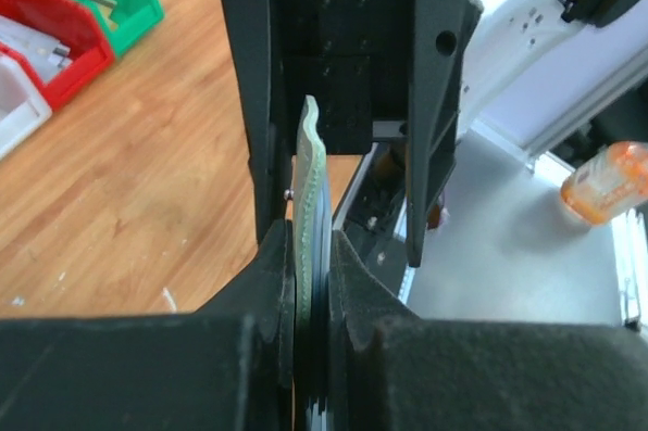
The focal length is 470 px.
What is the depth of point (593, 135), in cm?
225.7
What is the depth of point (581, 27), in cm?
46.2
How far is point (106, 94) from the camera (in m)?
0.593
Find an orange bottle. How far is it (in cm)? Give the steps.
Location: (621, 178)
Endpoints: (608, 148), (641, 203)
Apparent size = √((641 − 608)² + (203 − 148)²) = 64 px
Physical size ≈ 10.9 cm
Distance = focal length × physical size ÷ apparent size = 470 × 10.9 ÷ 64 = 80.0 cm
